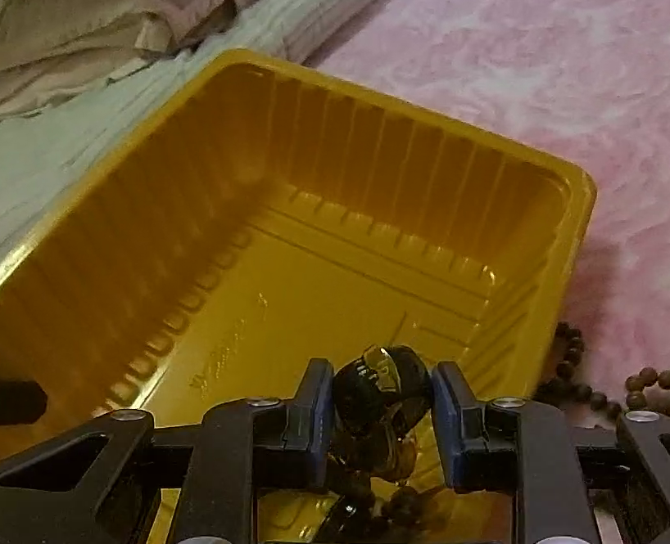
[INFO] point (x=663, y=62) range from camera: 40.8 centimetres
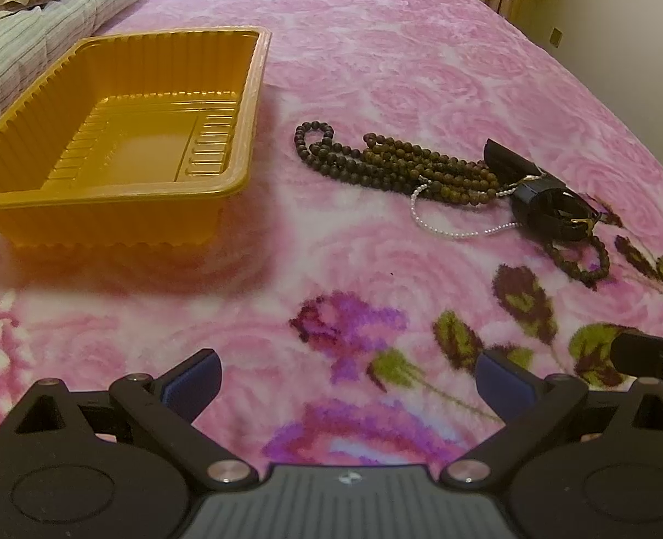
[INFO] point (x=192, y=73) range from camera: 33.7 centimetres
